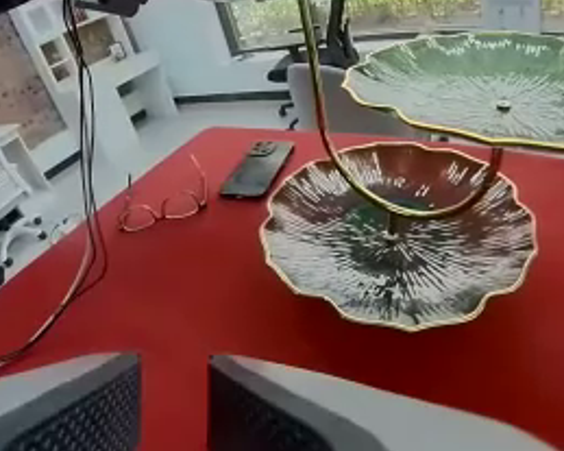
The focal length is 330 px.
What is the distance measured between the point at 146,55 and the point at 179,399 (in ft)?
11.512

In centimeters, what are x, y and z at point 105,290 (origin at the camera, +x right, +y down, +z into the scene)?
(-21.3, 8.6, 36.6)

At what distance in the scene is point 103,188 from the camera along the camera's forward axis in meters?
2.378

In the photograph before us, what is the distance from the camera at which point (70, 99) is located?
8.004 feet

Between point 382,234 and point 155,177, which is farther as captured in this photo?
point 155,177

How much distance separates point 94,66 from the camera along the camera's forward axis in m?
2.861

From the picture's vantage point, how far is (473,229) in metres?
0.311

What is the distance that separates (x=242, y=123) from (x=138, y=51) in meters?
1.751

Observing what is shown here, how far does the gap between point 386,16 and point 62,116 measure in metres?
3.178

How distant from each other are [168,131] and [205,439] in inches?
124.93

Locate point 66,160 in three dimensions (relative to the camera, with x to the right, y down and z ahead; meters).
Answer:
(-2.233, -0.679, 2.906)

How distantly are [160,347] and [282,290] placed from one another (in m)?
0.132

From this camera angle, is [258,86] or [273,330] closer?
[273,330]

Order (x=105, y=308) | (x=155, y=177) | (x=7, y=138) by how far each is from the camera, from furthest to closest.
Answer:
(x=7, y=138), (x=155, y=177), (x=105, y=308)

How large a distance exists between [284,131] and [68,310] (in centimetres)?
46.3

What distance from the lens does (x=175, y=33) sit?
9.747ft

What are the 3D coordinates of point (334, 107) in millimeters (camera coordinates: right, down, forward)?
(164, -340, 962)

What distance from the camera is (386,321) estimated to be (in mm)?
238

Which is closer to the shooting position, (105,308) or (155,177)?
(105,308)

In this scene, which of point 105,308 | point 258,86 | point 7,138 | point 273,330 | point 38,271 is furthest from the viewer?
point 258,86

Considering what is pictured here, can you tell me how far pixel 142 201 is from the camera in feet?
1.682

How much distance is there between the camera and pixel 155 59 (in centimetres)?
303.3

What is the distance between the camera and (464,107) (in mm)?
178
